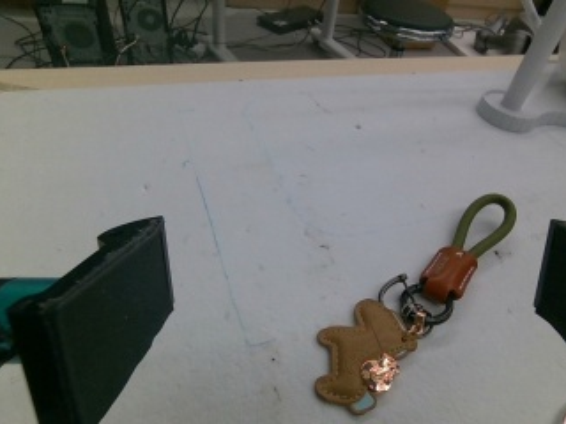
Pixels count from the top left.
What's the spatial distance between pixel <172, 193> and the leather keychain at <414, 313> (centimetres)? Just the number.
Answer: 16.2
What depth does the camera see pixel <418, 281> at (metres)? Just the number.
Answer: 0.217
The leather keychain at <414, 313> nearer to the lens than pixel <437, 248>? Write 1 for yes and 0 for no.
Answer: 1
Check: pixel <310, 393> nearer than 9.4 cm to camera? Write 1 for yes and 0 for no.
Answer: 0
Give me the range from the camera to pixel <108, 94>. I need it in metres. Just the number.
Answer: 0.319
